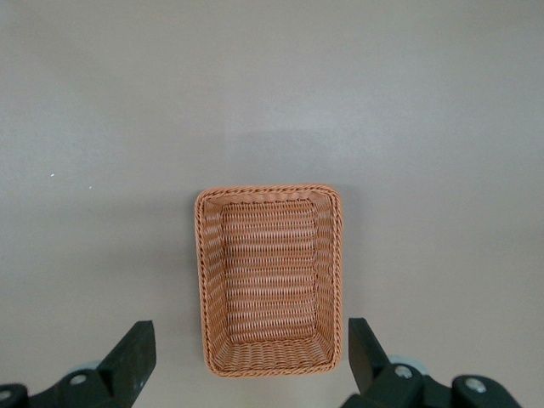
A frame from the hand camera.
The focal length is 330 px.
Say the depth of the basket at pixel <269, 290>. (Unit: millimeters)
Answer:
It's about 620 millimeters away.
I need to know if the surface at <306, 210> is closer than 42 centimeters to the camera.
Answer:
No
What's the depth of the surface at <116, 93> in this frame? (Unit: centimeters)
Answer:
Approximately 57.9 centimeters.
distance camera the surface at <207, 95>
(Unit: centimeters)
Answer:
Its depth is about 58.0 centimeters.
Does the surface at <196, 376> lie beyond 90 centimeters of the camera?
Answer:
No
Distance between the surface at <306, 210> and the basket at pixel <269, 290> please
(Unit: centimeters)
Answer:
Estimated: 16.6 centimeters.
